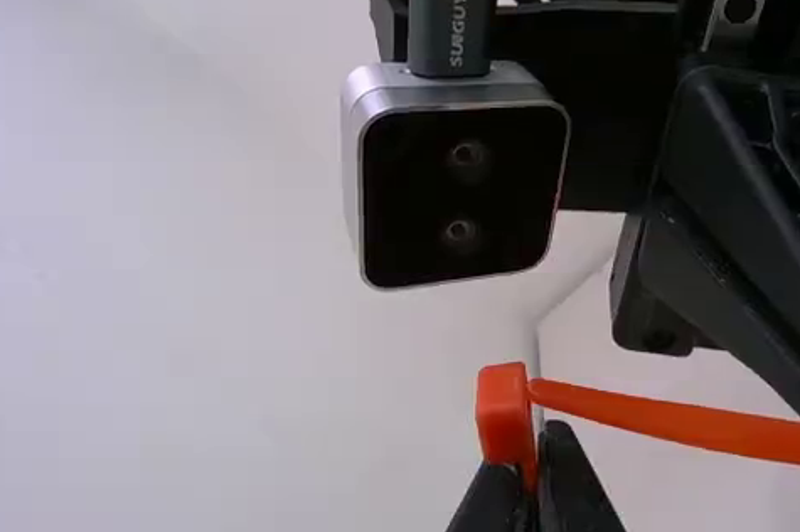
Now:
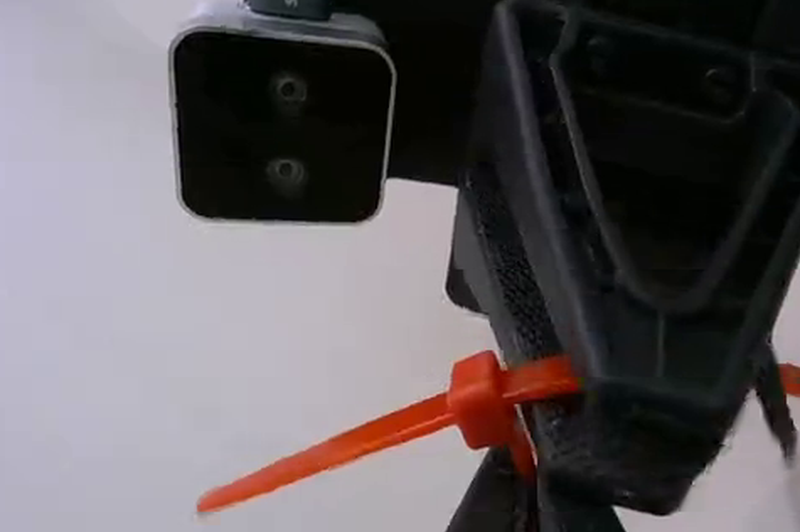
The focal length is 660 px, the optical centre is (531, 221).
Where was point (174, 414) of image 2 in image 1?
[207, 389]
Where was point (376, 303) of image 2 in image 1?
hidden
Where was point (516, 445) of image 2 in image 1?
on the gripper
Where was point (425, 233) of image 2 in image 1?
hidden
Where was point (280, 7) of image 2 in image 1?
moved
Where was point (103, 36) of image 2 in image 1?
[119, 20]
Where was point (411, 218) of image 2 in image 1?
hidden
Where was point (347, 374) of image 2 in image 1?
[369, 352]
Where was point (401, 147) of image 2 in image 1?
moved
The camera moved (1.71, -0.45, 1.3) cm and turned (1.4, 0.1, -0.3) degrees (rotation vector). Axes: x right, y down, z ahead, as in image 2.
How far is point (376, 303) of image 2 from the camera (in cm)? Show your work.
In image 1: hidden, so can't triangulate
Estimated depth: about 81.0 cm
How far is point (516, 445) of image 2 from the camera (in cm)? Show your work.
In image 1: it moves with the camera, so can't triangulate
Estimated depth: about 8.2 cm
